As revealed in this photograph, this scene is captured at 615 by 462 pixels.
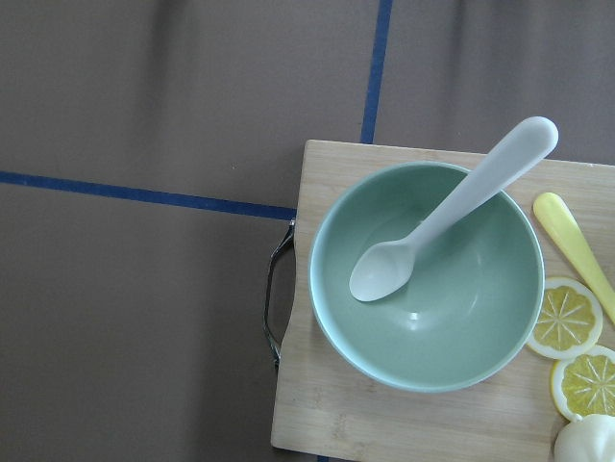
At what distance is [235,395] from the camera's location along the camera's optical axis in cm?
35.9

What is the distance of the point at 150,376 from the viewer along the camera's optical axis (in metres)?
0.37

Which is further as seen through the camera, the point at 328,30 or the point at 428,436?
the point at 328,30

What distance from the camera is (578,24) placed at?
1.118ft

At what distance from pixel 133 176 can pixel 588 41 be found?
37.9cm

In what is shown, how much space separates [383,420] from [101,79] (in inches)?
14.28

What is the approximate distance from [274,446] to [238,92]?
28.2cm

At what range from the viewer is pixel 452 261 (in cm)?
30.6

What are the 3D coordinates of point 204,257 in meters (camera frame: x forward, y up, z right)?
(0.366, -0.023, -0.086)

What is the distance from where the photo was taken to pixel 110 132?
0.38m

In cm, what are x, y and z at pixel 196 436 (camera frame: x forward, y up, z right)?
(36.1, -16.8, -9.1)

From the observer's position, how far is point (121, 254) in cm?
37.4

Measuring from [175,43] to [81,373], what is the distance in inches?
11.40

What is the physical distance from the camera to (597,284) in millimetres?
320

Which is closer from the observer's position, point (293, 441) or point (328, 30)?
point (293, 441)

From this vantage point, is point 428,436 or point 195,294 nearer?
point 428,436

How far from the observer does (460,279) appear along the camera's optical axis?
30.2 cm

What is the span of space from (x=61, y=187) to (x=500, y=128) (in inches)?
14.42

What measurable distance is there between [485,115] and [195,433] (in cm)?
34.3

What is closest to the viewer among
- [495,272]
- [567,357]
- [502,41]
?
[495,272]

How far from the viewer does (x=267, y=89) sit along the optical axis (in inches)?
14.41

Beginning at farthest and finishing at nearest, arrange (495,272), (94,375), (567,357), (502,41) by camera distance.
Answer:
1. (94,375)
2. (502,41)
3. (567,357)
4. (495,272)

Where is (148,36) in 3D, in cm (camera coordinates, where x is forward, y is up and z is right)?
(37.9, 16.5, -13.7)
